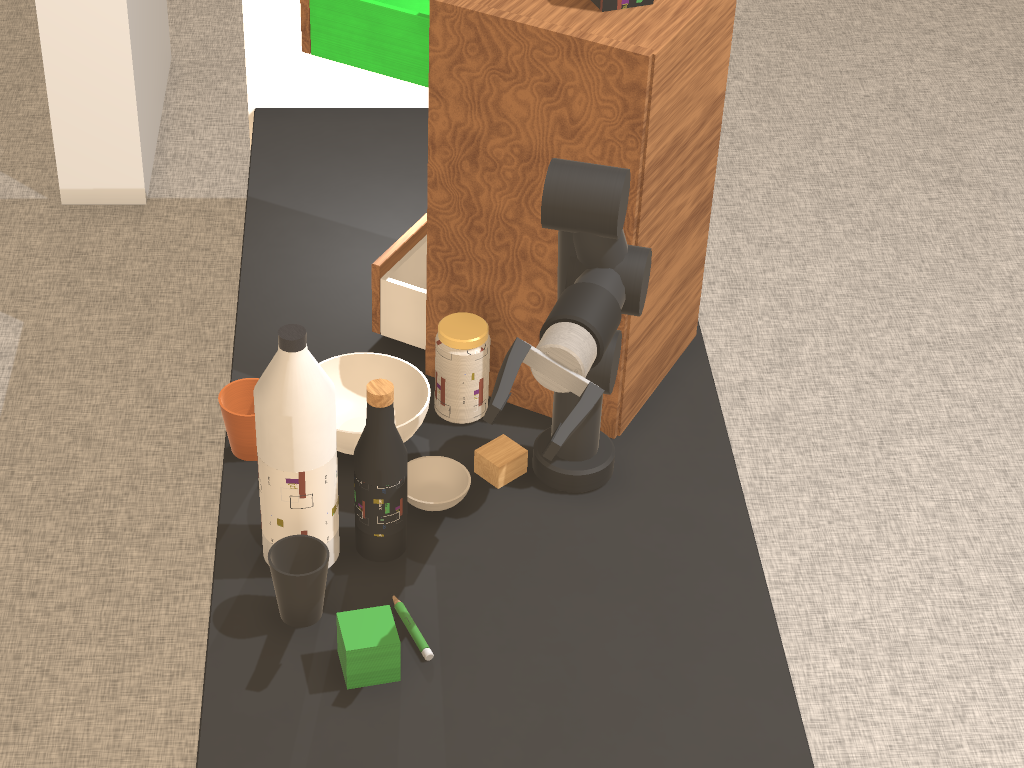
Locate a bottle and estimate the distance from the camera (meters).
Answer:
(380,479), 2.026 meters

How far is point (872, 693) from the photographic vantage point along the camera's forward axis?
9.465 feet

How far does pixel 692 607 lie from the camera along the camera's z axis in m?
2.061

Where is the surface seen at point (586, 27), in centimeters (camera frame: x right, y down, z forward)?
(8.3, -39.6, 202.8)

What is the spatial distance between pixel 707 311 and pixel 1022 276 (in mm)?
703

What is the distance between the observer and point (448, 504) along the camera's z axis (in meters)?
2.148

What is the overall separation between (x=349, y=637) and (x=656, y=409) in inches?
23.78

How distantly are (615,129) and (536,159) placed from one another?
0.117 metres

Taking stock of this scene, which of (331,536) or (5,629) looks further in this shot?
(5,629)

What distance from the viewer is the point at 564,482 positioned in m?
2.199

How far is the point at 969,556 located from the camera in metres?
3.151

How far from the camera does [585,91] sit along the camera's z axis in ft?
6.689

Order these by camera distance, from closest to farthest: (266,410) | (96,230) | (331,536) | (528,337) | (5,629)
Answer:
(266,410) < (331,536) < (528,337) < (5,629) < (96,230)

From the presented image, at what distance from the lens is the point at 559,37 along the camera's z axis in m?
2.017

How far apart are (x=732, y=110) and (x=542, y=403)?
2.240 m

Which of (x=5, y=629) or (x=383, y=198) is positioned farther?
(x=5, y=629)

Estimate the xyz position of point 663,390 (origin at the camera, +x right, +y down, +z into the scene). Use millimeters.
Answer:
(198, 8, 2382)

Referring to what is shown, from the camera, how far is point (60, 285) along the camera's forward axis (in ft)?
12.145
